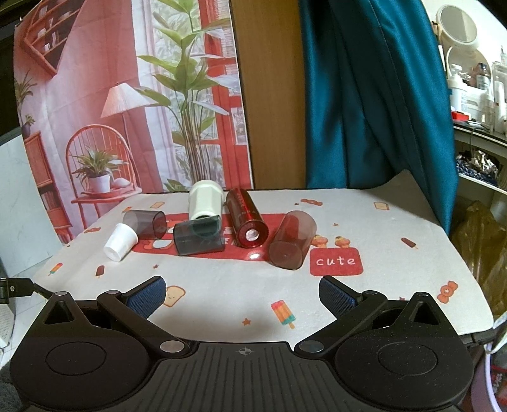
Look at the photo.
If the small white cup at pixel <121, 241> is handed over to where the brownish translucent cup at pixel <293, 239> sits, which way does it travel in the image, right or left?
=> Right
To centre the small white cup at pixel <121, 241>, which direction would be counterproductive to pan, right or left?
=> Right
Looking from the camera, where would a wedge on the brownish translucent cup at pixel <293, 239> stop it from drifting sideways into the cream cup at pixel <204, 199>, left or right?
=> Left
